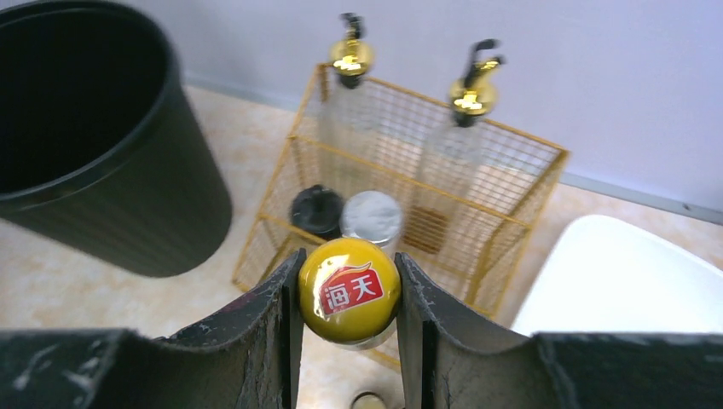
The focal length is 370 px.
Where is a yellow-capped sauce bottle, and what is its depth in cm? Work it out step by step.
Pixel: (349, 281)
Edges: (349, 238), (349, 348)
Size in pixels = 348 − 238 = 110 px
True size ≈ 3.4 cm
Distance from the camera = focal length × true size / size in pixels = 370 × 3.4 / 110 = 11.4 cm
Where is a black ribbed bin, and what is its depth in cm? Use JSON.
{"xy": [112, 183], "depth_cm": 30.1}
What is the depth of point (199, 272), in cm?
51.7
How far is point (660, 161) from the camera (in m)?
0.547
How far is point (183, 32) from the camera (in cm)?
62.1
